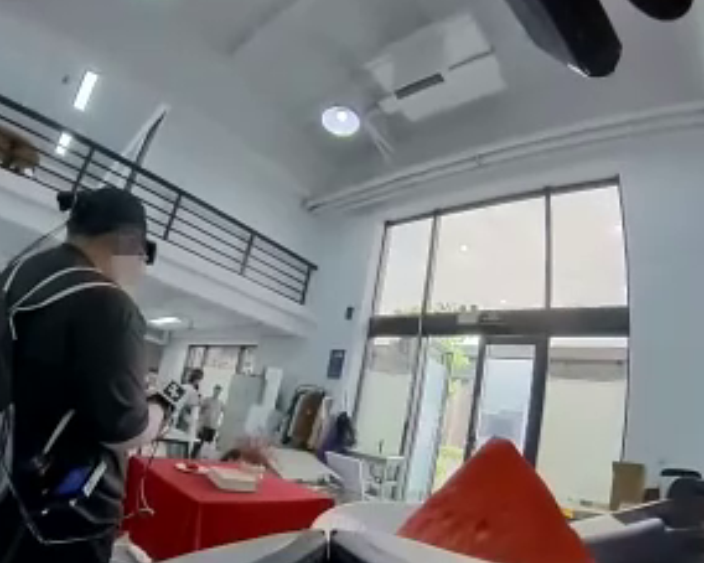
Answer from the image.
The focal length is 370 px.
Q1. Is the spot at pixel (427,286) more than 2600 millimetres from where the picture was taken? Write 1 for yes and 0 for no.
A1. 1

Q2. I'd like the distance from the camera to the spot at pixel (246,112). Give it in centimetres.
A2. 570.8 centimetres, roughly.

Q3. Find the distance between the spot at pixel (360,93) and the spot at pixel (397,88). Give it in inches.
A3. That's roughly 46.0 inches.

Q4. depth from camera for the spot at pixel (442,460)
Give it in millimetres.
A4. I'd estimate 4268 millimetres.

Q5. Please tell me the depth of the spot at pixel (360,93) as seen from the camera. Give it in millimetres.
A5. About 5554 millimetres from the camera.

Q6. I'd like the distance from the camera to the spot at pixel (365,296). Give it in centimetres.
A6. Roughly 551.2 centimetres.

